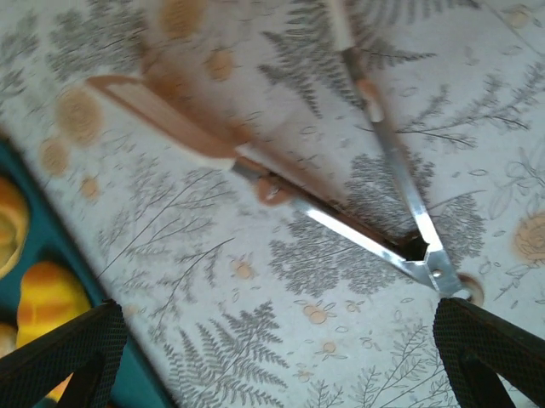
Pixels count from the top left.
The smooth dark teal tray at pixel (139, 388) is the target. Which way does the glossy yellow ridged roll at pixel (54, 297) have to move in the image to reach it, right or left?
right
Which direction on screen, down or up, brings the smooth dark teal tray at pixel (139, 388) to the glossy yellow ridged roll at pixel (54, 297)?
up
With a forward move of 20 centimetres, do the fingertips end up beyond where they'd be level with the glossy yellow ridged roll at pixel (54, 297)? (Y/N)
Y.
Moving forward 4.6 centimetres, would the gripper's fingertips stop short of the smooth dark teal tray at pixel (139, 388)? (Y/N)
Y.
